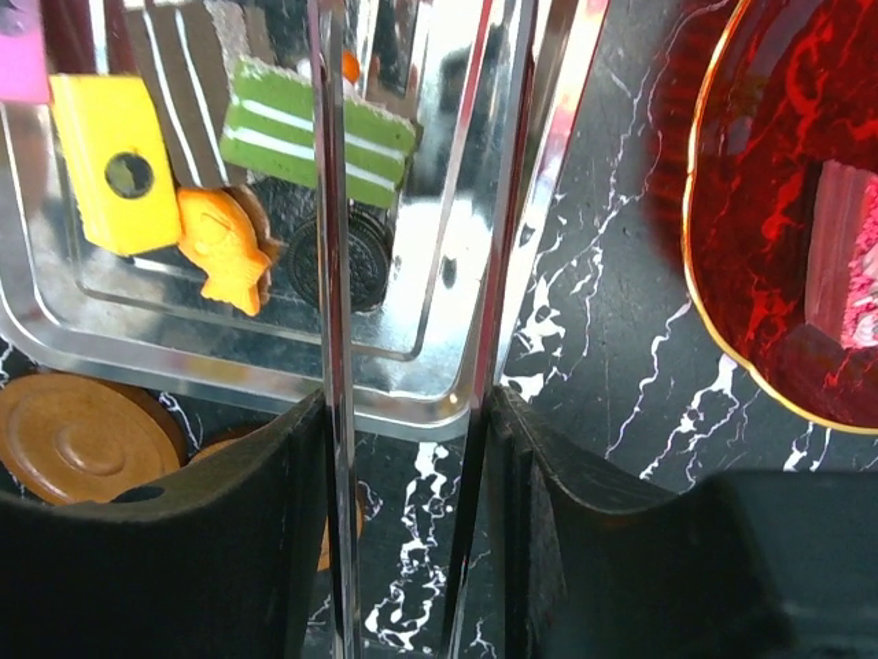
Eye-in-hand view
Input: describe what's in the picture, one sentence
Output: A gripper is over a metal tray of colourful sweet-like pieces, including an orange fish, with a red dish to the right and brown round objects below, all on a black surface with white veins.
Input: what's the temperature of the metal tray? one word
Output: Unknown
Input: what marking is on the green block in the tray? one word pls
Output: Stripes
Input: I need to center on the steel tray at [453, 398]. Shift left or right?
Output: right
